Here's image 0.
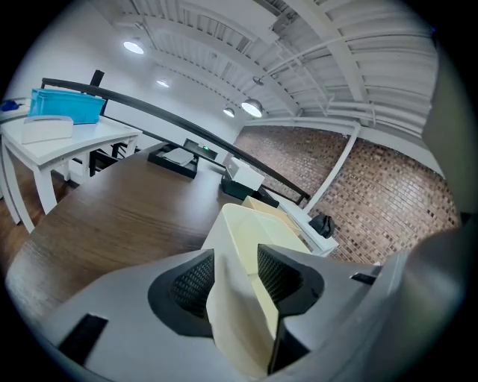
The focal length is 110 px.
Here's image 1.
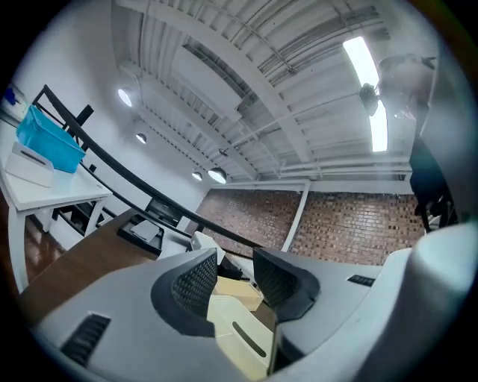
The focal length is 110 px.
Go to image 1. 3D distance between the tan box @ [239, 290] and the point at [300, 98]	2.27 m.
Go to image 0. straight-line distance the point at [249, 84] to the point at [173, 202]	4.25 m.
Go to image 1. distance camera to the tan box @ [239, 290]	0.39 m.
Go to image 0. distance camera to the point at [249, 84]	2.82 m.
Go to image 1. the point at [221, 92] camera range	1.54 m.
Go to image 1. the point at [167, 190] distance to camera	4.75 m.
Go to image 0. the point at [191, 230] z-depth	0.25 m.
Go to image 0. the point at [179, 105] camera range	3.90 m.
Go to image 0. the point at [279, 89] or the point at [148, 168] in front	The point at [148, 168].
